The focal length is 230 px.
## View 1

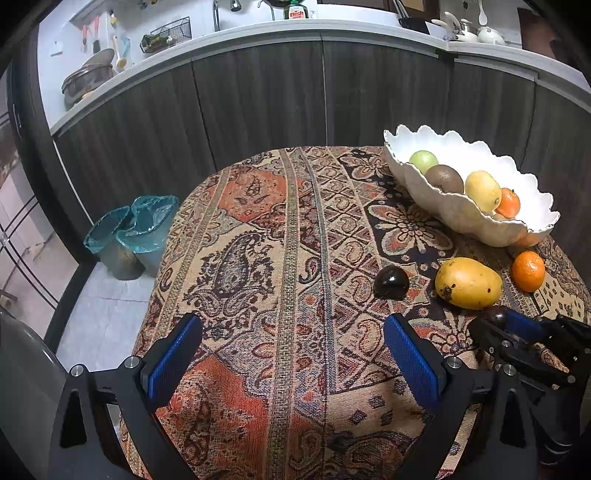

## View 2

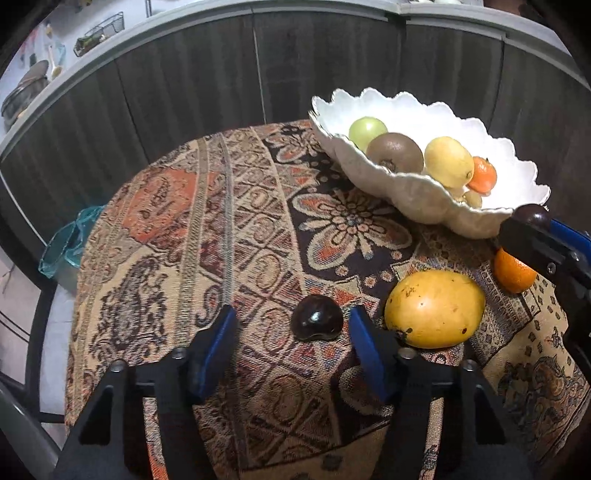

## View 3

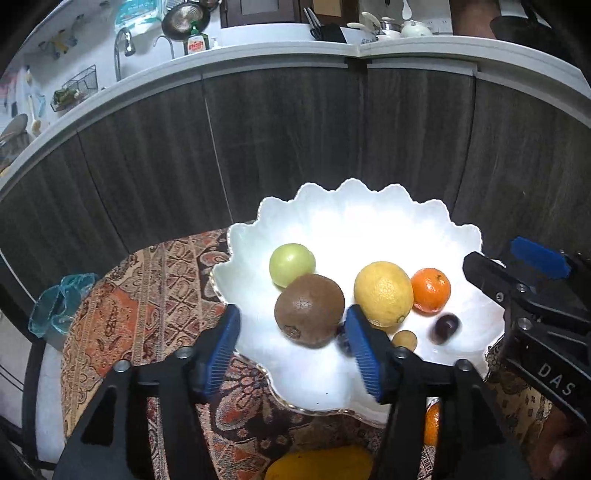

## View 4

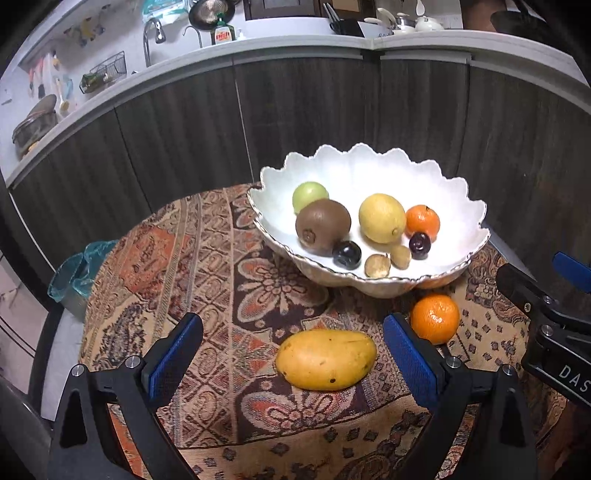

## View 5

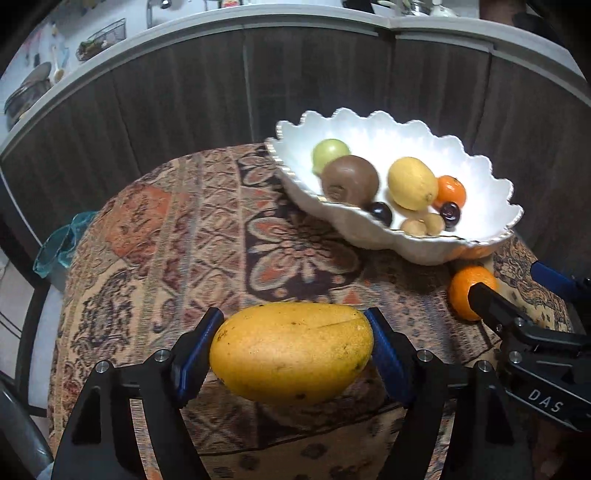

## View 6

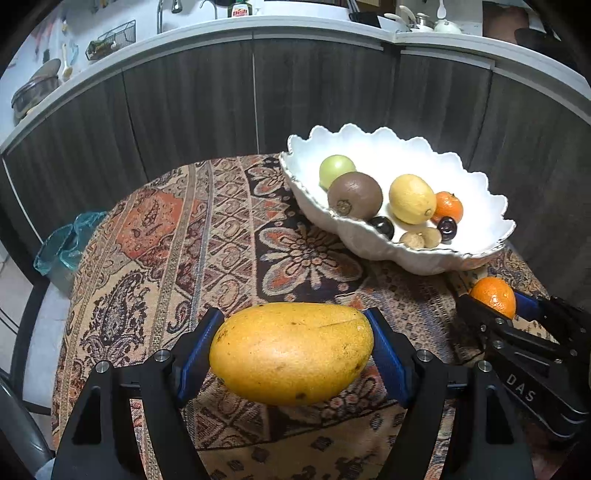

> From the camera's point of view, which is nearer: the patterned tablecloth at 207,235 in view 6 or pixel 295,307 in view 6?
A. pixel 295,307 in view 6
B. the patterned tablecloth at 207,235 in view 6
A. pixel 295,307 in view 6
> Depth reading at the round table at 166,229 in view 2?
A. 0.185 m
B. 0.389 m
A. 0.185 m
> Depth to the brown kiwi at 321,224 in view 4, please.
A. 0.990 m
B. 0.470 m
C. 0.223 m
C. 0.223 m
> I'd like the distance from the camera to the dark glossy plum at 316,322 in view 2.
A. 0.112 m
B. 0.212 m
A. 0.112 m
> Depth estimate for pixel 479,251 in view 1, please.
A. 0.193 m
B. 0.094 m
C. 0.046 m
A. 0.193 m
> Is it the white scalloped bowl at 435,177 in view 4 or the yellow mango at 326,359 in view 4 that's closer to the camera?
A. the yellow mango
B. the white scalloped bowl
A. the yellow mango
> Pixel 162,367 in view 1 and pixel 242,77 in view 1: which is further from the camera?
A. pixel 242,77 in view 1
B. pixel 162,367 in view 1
A. pixel 242,77 in view 1
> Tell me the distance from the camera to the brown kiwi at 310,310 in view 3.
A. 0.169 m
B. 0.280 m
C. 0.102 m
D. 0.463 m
A. 0.169 m
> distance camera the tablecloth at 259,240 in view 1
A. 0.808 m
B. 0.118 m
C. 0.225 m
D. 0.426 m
C. 0.225 m
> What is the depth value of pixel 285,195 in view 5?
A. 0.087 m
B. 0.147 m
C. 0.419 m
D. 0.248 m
D. 0.248 m
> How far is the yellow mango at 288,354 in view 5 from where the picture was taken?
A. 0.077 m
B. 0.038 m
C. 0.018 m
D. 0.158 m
A. 0.077 m
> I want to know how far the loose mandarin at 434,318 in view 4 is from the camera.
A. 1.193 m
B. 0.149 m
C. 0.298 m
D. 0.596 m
B. 0.149 m
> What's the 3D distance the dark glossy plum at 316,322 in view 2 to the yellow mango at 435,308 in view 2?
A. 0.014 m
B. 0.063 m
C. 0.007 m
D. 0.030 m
B. 0.063 m
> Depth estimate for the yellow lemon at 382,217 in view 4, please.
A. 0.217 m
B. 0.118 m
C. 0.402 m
A. 0.217 m
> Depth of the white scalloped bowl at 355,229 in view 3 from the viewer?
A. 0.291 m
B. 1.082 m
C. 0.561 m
A. 0.291 m
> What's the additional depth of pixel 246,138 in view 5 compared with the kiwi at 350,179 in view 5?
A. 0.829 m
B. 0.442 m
B. 0.442 m
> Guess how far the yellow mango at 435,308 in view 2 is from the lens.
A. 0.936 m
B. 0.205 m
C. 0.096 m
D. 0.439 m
C. 0.096 m
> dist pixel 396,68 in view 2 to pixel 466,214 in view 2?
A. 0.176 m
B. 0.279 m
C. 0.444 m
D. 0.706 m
D. 0.706 m
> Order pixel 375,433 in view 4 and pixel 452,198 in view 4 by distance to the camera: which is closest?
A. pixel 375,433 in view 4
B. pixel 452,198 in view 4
A. pixel 375,433 in view 4
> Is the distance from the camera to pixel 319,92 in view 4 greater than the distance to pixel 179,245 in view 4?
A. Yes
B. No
A. Yes
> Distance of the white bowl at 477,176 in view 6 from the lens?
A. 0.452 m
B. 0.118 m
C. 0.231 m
C. 0.231 m
